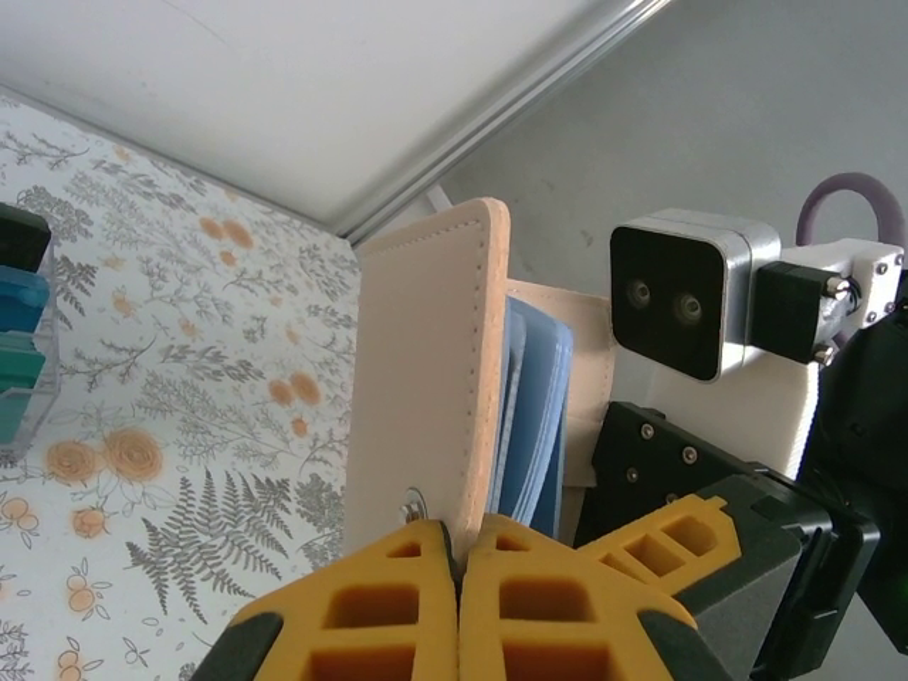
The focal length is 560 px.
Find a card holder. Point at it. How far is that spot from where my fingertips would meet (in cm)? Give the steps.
Where the fingertips would meet: at (459, 548), depth: about 9.3 cm
Card holder: at (436, 287), depth: about 9.6 cm
Forward = object depth - fingertip depth = 9.6 - 9.3 = 0.3 cm
Right of the fingertips: about -0.4 cm
Down from the fingertips: about -4.4 cm
Distance = sqrt(forward^2 + right^2 + down^2) = sqrt(0.3^2 + (-0.4)^2 + (-4.4)^2) = 4.4 cm
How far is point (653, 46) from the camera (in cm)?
80.2
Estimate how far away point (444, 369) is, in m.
0.093
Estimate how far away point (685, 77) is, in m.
0.780
